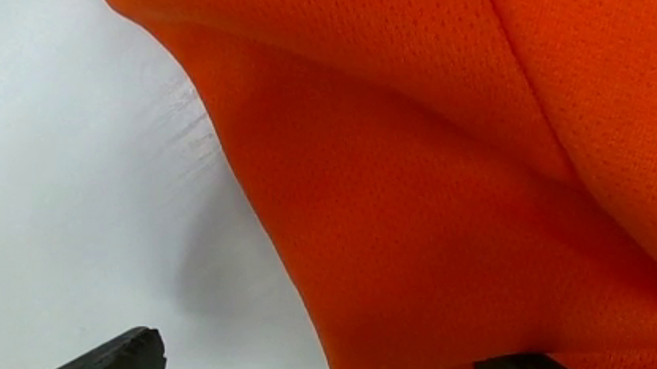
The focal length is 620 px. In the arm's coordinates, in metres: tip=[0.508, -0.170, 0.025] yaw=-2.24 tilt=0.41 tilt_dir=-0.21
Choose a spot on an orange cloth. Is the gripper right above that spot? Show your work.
Orange cloth: pixel (523, 113)
Spot straight below the gripper: (315, 336)
Error right in the image ~ 0.041 m
Error up in the image ~ 0.058 m
Image right, in the arm's axes = (cos(yaw), sin(yaw)) = (cos(-2.24), sin(-2.24)) = (-0.620, -0.784)
Image up, in the arm's axes = (-sin(yaw), cos(yaw)) = (0.784, -0.620)
Move = error right * image right + error up * image up = 0.041 * (-0.620, -0.784) + 0.058 * (0.784, -0.620) = (0.020, -0.068) m
Target = tip + move = (0.508, -0.170) + (0.020, -0.068) = (0.528, -0.238) m
Length of the move = sqrt(0.020**2 + (-0.068)**2) = 0.071 m
Lined up (within 0.02 m)? 0.071 >= 0.02, so no
